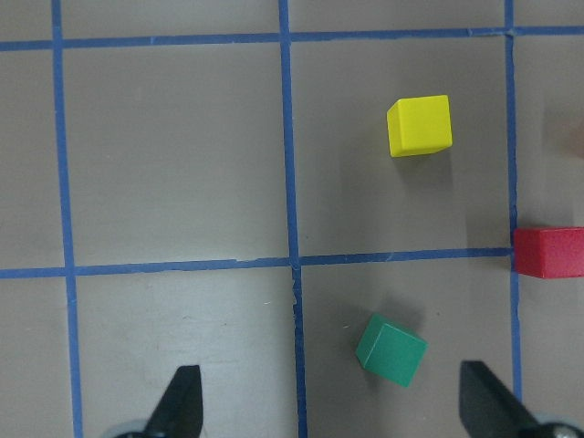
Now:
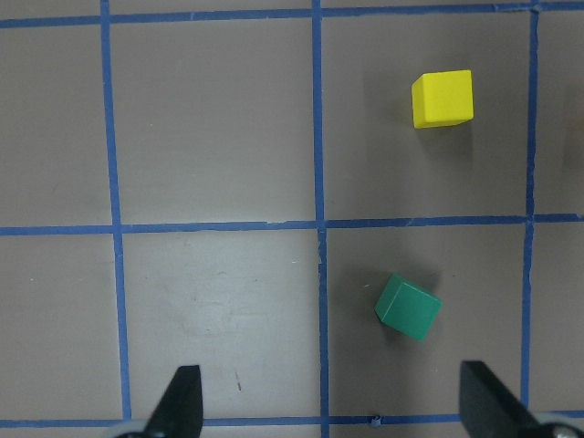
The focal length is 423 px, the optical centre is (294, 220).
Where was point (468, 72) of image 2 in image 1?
[445, 98]
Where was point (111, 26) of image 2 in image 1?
[64, 51]
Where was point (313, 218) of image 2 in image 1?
[286, 255]
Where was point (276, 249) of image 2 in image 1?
[246, 289]
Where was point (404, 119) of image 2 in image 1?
[380, 148]
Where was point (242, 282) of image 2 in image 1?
[209, 327]
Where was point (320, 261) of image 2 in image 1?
[295, 301]
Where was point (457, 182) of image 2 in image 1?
[438, 213]
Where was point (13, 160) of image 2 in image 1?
out of view
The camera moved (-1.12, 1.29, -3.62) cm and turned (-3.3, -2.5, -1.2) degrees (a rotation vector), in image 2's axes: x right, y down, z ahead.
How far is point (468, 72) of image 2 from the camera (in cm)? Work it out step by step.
In image 1: (445, 98)
Lens distortion: small
With the camera's turn undone = (445, 98) rotated by (3.3, 2.5, 1.2) degrees = (472, 72)
Parallax in x = 472 − 468 = 4 px, too small to triangulate
Estimated depth ≈ 43.1 cm
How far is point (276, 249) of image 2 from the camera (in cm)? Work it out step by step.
In image 1: (246, 289)
Lens distortion: small
With the camera's turn undone = (246, 289) rotated by (3.3, 2.5, 1.2) degrees = (264, 263)
Parallax in y = 263 − 249 = 14 px
Pixels from centre = 263 − 220 = 43 px
Depth = (focal length × move down − pixels from centre × move ahead) / parallax = (423 × 1.29 − 43 × (-3.62)) / 14 = (545.67 − (-155.66)) / 14 = 701.33 / 14 = 50.1 cm
